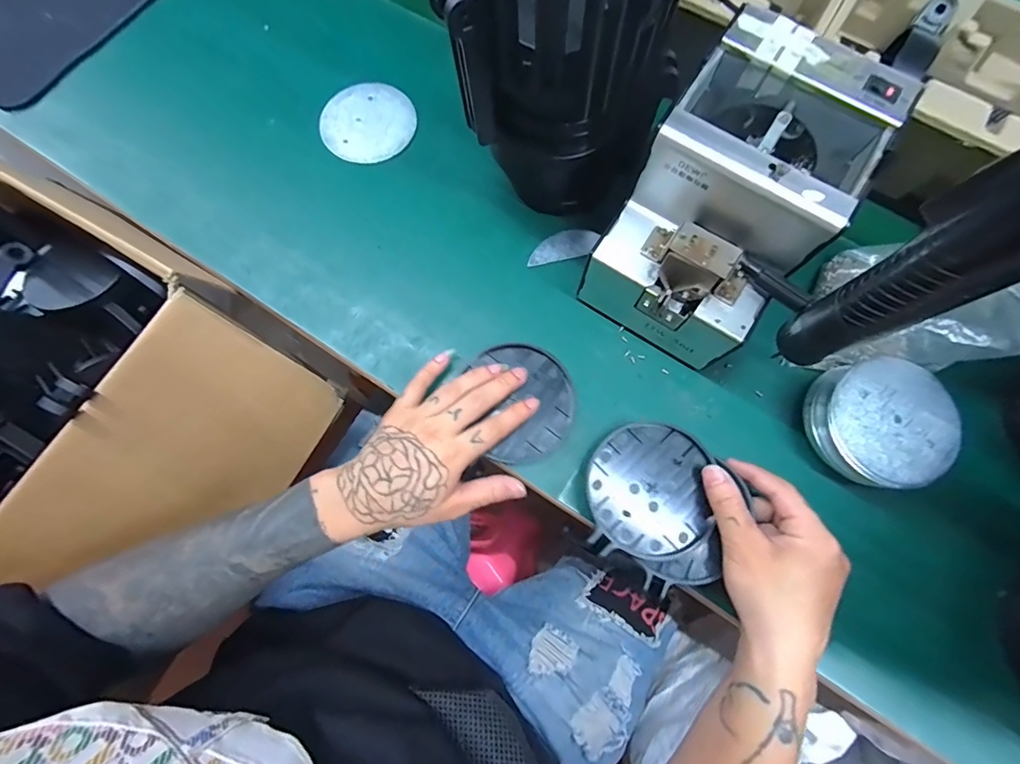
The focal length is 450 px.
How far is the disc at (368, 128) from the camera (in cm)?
45.4
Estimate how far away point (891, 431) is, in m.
0.335
